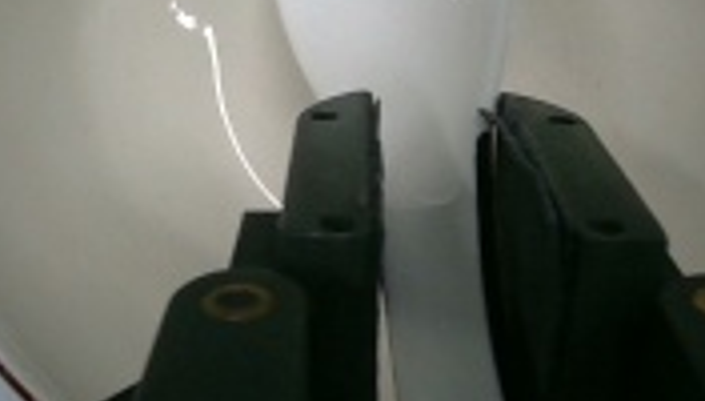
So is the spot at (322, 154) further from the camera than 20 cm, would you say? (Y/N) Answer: N.
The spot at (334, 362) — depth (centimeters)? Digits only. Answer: 7.8
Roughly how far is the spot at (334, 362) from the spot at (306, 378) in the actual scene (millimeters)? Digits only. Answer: 14
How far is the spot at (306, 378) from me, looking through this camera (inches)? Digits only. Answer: 2.5
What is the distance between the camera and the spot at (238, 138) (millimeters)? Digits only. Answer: 153
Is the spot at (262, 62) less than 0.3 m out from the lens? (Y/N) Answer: Y.
